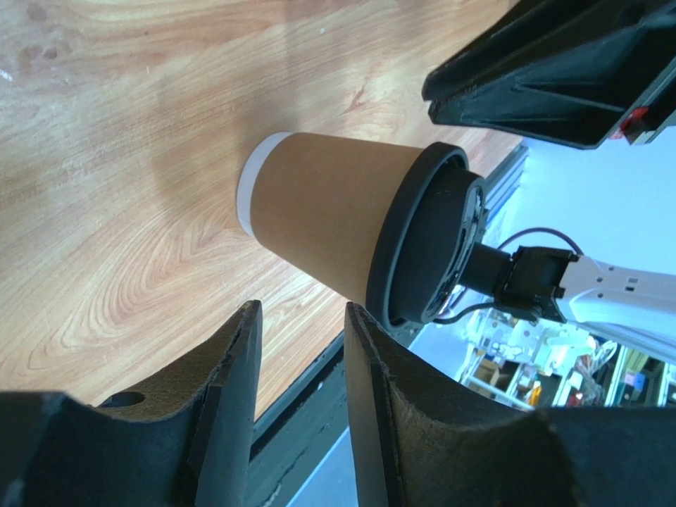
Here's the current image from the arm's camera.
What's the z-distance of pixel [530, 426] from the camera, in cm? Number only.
3.3

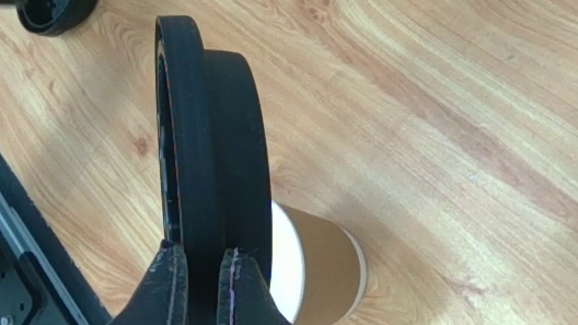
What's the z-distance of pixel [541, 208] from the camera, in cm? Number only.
37.1

